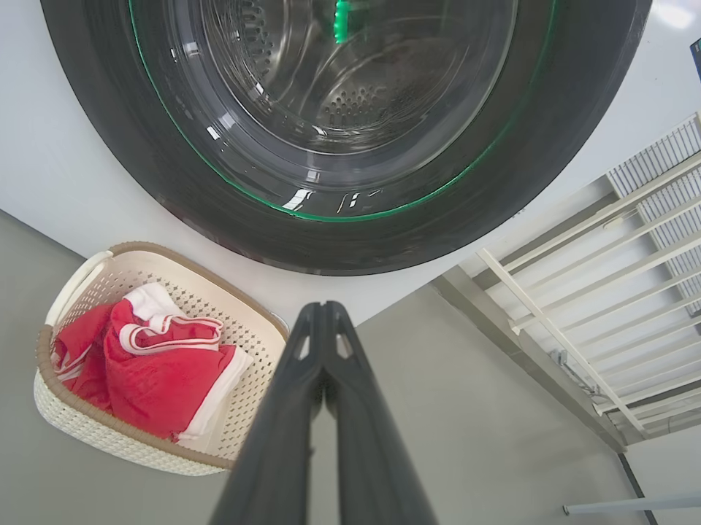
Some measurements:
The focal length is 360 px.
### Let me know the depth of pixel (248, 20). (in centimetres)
34.7 centimetres

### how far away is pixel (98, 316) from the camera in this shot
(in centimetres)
39.1 centimetres

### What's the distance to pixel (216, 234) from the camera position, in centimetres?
42.7 centimetres

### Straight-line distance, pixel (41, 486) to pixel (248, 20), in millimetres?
538 millimetres

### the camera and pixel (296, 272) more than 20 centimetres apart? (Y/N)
Y

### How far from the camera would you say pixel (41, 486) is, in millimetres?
333 millimetres

